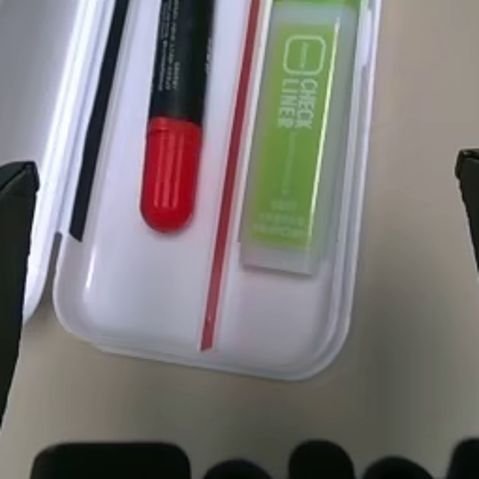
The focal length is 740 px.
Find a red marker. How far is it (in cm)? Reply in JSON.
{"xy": [177, 51], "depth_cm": 23.7}
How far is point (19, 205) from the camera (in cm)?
11.3
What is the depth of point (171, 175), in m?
0.225
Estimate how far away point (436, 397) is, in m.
0.195
